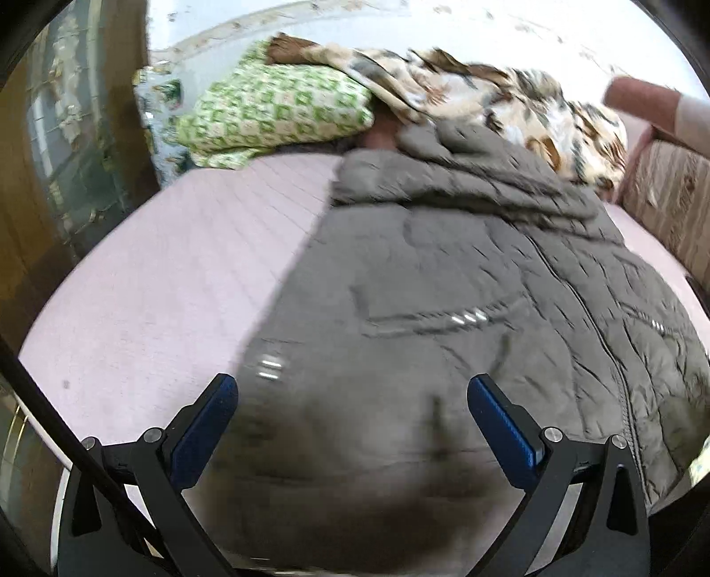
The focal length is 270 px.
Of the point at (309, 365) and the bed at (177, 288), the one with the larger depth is the bed at (177, 288).
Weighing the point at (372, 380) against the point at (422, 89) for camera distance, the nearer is the point at (372, 380).
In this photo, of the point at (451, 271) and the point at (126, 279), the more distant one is the point at (126, 279).
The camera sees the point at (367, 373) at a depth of 0.142 meters.
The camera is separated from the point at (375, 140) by 0.599 meters.
